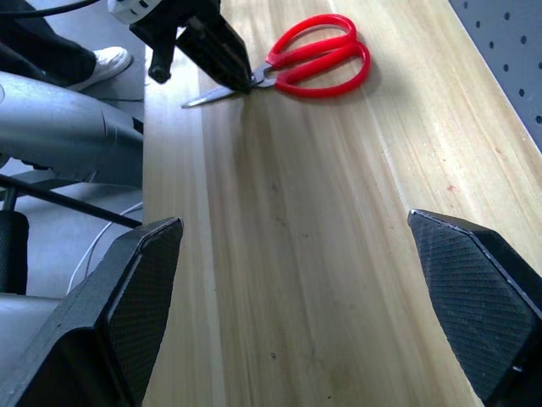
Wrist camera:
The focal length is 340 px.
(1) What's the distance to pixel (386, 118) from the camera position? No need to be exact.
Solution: approx. 26 cm
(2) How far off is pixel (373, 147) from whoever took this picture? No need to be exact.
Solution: approx. 26 cm
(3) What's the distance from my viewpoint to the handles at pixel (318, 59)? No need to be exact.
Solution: approx. 29 cm
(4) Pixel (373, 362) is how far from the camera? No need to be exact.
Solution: approx. 20 cm
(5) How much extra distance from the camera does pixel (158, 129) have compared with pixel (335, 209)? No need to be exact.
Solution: approx. 6 cm
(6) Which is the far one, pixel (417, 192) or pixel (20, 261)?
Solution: pixel (20, 261)
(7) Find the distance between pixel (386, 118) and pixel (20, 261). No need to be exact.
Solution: approx. 65 cm
